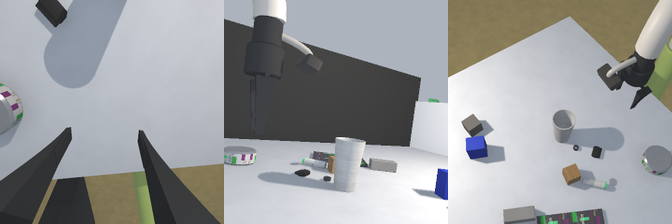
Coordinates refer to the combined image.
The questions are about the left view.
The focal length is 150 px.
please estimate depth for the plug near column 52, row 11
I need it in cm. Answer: 19.8
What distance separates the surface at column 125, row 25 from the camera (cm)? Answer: 21.3
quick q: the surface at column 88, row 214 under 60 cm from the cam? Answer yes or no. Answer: no
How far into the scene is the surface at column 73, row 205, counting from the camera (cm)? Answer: 90.8
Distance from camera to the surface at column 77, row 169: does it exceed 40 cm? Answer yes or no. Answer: no
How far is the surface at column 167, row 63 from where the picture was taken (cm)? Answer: 23.2
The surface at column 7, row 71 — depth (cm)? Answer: 23.8
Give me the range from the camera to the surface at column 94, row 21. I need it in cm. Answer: 21.2
